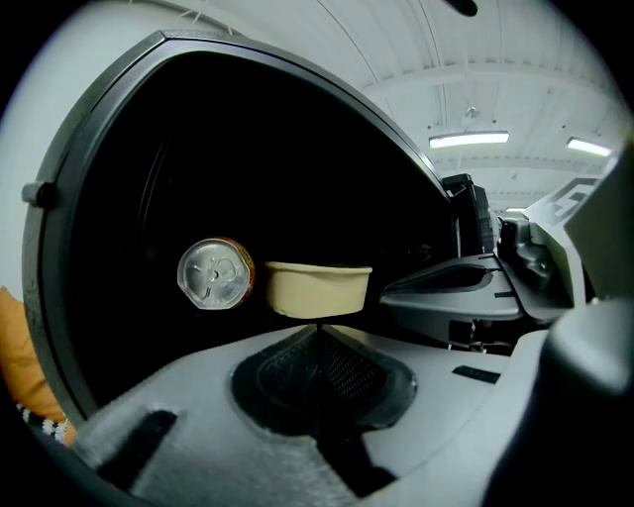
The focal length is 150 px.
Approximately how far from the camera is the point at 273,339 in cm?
8.1

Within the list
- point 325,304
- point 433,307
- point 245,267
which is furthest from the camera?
point 325,304

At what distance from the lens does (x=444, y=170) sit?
212.9 centimetres

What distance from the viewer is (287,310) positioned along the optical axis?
0.425ft

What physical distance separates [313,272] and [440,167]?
11.755ft

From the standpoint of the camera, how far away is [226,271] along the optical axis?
0.101 m

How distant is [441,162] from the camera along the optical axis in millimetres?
2140

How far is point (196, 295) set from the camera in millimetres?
88

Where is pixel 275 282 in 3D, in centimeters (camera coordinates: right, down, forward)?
(-3.5, 2.5, 12.4)

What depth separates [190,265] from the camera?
87 millimetres

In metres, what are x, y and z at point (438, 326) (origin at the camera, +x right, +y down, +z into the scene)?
(0.077, 0.046, 0.074)

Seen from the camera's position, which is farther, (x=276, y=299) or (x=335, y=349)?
(x=276, y=299)

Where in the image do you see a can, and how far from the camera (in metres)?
(214, 275), 0.096 metres

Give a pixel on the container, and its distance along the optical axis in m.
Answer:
(318,289), 0.118 m

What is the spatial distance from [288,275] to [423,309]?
100 mm

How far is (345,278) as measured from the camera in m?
0.123

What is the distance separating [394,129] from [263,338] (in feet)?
0.587

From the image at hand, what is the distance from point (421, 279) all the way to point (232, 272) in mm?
160

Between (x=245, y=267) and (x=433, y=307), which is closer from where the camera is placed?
(x=433, y=307)
